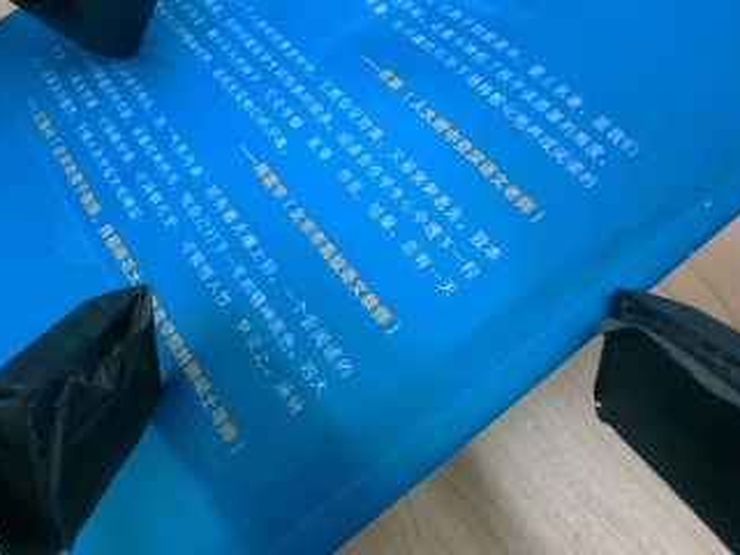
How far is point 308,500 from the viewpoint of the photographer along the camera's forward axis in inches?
3.37

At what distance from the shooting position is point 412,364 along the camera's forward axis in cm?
9.3

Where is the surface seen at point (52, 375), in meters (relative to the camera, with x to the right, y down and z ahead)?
(-0.039, 0.012, 0.059)

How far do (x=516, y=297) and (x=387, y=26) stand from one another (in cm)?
7.8

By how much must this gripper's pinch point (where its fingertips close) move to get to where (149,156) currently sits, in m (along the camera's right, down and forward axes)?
(-0.054, -0.038, 0.006)

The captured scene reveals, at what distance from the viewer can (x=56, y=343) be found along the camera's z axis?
66mm

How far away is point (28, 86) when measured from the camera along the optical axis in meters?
0.13

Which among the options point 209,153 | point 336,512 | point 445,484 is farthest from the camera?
point 445,484

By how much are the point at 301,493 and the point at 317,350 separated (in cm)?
2.6

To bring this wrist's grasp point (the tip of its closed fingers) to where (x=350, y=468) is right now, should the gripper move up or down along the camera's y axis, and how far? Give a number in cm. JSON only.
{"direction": "down", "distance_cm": 2.5}

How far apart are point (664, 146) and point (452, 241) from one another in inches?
1.89

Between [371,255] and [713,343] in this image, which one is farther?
[371,255]

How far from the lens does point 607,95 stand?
113mm

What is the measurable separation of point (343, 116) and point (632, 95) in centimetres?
6.0

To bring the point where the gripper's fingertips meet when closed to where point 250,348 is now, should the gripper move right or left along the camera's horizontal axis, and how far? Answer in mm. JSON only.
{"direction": "left", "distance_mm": 24}

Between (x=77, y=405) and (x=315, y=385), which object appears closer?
(x=77, y=405)

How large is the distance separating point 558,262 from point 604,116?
37 millimetres

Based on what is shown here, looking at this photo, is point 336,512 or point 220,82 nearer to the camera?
point 336,512

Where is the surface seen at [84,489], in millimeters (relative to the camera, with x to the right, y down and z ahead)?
(-38, 28, 64)

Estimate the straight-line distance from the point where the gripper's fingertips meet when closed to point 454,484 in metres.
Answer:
0.10

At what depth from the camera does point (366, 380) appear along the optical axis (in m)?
0.09

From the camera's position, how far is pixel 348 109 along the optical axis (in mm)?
118

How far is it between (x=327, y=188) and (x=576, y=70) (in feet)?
0.20

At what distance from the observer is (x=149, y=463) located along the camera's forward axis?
8.1 centimetres

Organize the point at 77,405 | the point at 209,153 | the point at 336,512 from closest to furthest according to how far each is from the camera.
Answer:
the point at 77,405 < the point at 336,512 < the point at 209,153

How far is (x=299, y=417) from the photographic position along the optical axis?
9.1 centimetres

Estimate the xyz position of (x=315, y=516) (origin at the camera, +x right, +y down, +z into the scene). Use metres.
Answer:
(-0.009, 0.041, 0.085)
